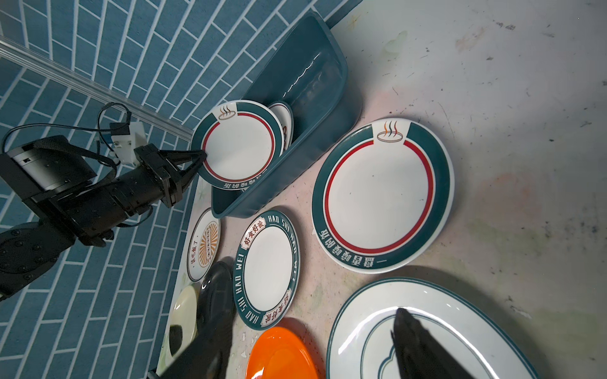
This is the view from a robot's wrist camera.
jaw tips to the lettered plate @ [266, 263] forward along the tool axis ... 239 mm
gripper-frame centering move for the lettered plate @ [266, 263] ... 73 mm left, 190 mm down
